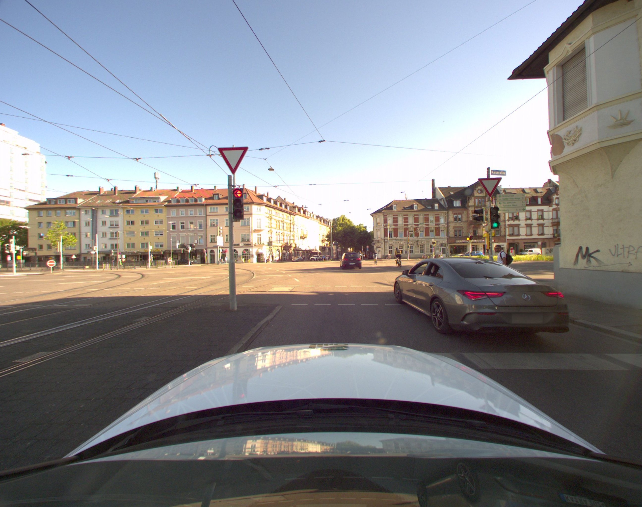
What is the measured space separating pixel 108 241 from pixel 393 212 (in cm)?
6956

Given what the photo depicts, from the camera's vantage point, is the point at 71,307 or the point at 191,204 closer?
the point at 71,307

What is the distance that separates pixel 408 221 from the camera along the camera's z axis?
188ft

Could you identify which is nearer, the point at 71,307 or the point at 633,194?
the point at 633,194

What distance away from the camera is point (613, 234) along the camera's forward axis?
612 cm

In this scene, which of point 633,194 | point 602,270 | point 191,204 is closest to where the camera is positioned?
point 633,194

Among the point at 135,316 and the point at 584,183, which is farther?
the point at 584,183

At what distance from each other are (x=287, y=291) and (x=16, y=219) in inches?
4613

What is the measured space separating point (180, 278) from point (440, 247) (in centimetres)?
5547

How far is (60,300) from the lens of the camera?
332 inches

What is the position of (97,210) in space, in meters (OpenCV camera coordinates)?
(-55.65, -9.99, 58.71)

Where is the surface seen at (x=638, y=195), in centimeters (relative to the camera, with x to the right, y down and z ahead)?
(733, -131, 563)

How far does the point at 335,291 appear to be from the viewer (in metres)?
9.40

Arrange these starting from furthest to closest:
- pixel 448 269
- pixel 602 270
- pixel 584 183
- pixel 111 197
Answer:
pixel 111 197 > pixel 584 183 > pixel 602 270 > pixel 448 269

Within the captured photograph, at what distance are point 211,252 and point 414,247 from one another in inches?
1940

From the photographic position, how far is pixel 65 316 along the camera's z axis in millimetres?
5790

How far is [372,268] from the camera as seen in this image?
2166cm

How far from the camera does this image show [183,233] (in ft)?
191

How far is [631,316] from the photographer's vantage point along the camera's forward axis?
497cm

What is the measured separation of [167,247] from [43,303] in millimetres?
58695

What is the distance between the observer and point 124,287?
1165 centimetres

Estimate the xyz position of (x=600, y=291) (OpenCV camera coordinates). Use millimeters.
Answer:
(7329, 1042, 6410)

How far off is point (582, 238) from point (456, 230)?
56.6 meters
